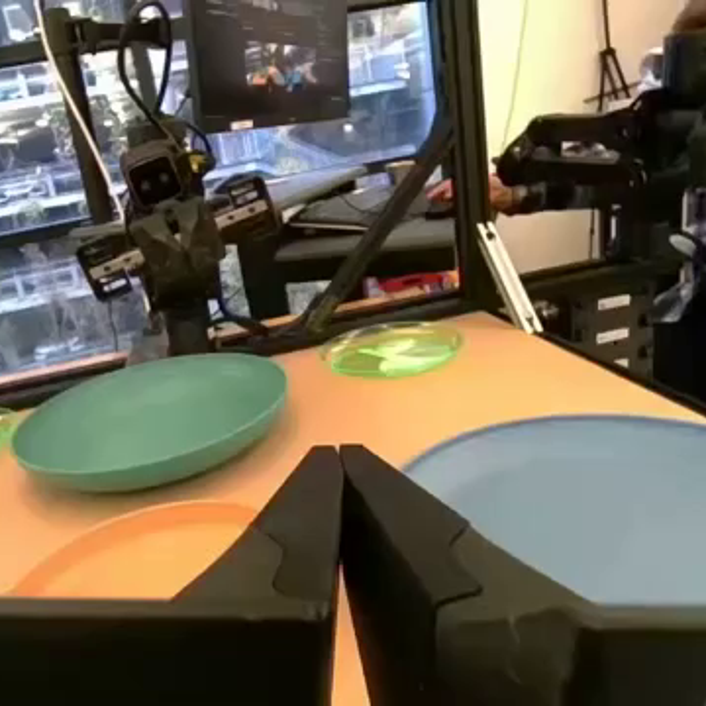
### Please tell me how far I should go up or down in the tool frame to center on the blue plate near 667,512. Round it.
Shift 6 inches down.

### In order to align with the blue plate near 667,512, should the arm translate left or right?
I'd say right.

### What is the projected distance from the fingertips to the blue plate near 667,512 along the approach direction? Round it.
Around 8 inches forward.

